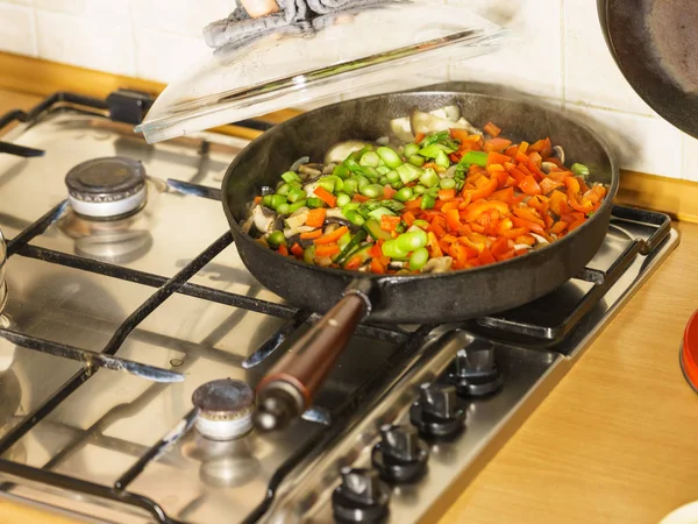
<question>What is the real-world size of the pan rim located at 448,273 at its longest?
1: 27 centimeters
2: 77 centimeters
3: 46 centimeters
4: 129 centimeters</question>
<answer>1: 27 centimeters</answer>
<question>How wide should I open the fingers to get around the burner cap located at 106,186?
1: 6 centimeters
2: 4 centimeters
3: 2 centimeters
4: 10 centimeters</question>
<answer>1: 6 centimeters</answer>
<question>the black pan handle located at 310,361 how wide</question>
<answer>3 centimeters</answer>
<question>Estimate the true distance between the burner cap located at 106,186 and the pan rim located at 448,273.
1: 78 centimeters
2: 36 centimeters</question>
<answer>2: 36 centimeters</answer>
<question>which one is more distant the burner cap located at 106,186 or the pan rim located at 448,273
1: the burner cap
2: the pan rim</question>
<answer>1: the burner cap</answer>
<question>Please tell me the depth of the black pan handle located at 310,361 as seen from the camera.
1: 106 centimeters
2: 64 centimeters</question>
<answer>1: 106 centimeters</answer>
